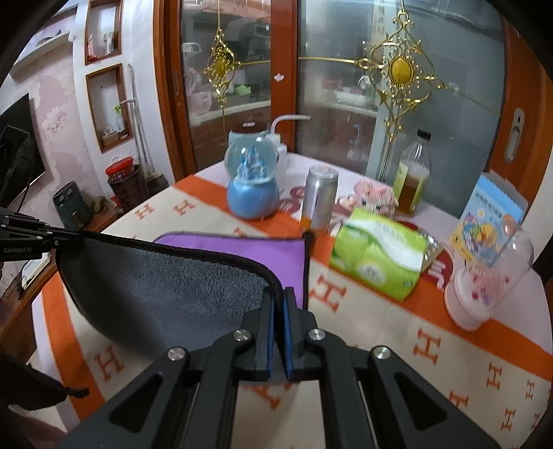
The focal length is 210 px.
What's the distance from my viewpoint to the point at (206,191) (metres)? Return JSON.
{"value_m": 0.480}

I'd like to know which is nearer the camera: the point at (176,188) or the point at (350,336). Return JSON.
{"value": "point at (350,336)"}

Is the point at (140,268) or is the point at (382,284) the farther one from the camera? Return JSON.
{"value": "point at (382,284)"}

